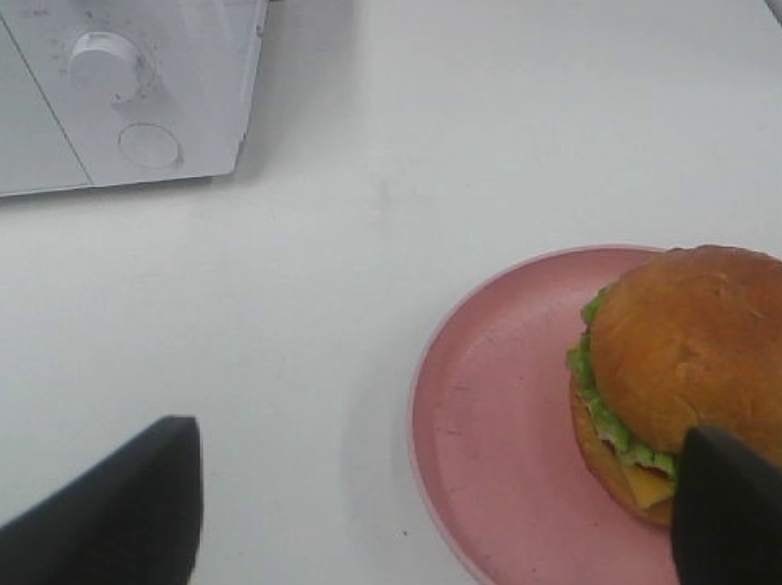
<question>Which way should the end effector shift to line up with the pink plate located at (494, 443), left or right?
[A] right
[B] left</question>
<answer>[A]</answer>
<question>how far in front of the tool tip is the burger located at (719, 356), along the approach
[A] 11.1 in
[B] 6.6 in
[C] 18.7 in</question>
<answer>[B]</answer>
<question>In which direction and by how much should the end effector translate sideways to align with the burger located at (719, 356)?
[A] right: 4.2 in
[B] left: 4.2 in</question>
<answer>[A]</answer>
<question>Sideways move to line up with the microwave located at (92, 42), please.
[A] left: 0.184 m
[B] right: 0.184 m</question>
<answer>[A]</answer>
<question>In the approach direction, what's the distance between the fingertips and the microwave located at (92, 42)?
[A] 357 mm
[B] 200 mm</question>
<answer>[A]</answer>
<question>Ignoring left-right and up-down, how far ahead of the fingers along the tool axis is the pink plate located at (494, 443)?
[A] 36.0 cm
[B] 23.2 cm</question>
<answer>[B]</answer>
